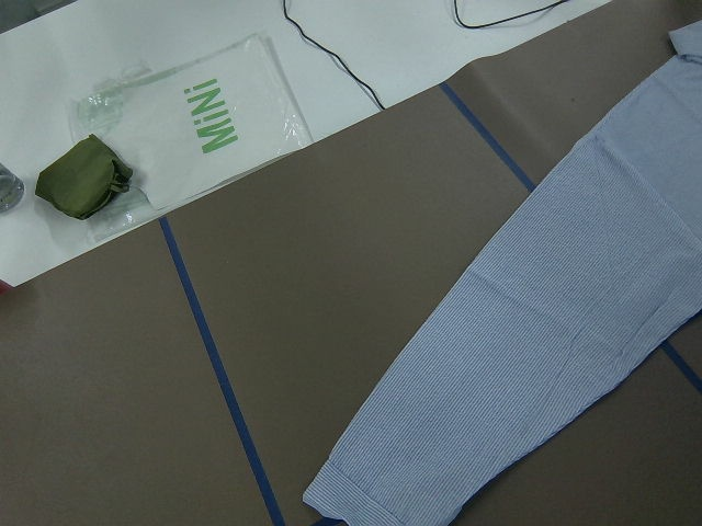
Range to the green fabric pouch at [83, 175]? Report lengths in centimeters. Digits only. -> 75.7
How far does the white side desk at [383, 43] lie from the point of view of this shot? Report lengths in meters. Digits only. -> 0.871
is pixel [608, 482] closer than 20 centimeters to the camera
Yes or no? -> No.
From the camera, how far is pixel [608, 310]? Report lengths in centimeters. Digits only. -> 51.3
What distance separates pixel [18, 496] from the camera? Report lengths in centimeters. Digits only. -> 50.1
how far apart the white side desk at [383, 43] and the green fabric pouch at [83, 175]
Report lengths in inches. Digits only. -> 20.8
